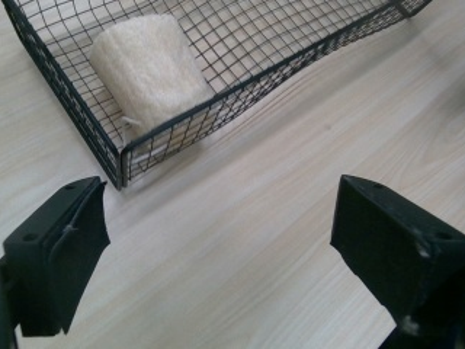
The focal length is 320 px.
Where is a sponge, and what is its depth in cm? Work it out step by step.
Pixel: (143, 61)
Opposite edges: (109, 89), (188, 48)
Apparent size = sqrt((188 - 109)**2 + (89 - 48)**2) = 89 px
Real size ~ 5.7 cm
Depth = focal length * real size / apparent size = 320 * 5.7 / 89 = 20.5 cm
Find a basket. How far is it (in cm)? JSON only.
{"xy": [257, 39], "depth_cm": 29.5}
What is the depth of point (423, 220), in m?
0.071
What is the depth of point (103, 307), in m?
0.201
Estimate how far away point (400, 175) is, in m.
0.277
